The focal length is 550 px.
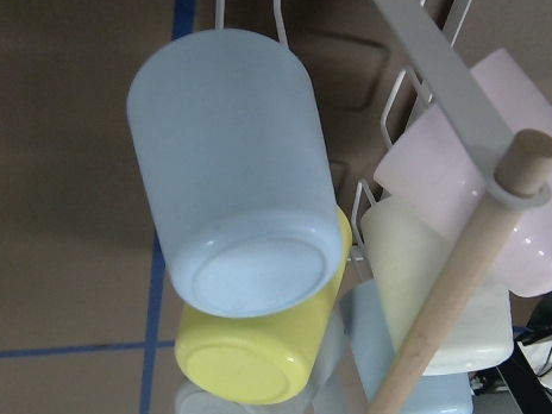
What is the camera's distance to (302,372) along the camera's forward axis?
22.1cm

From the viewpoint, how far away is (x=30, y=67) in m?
0.28

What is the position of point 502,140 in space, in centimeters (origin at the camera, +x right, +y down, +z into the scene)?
(6.9, -2.0, 16.4)

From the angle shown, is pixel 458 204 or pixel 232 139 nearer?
pixel 232 139

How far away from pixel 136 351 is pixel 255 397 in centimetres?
27.2

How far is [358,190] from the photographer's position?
1.251 ft

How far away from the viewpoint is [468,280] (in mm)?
174

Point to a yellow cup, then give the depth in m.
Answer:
(253, 358), 0.212 m

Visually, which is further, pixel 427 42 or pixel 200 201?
pixel 427 42

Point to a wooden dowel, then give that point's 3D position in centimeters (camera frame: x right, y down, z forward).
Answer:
[445, 303], at (5.8, 3.3, 18.4)

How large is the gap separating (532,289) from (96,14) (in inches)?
9.09

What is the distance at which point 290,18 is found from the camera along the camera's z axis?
11.30 inches

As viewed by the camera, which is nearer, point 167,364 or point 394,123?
point 394,123

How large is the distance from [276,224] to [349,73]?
0.18 meters

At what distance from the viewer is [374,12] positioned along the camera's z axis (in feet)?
0.96

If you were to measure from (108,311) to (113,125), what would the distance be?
0.581ft

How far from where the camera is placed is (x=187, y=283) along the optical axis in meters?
0.17

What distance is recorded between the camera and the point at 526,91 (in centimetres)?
21.4

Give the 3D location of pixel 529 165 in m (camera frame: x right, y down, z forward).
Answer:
(0.068, -0.011, 0.143)
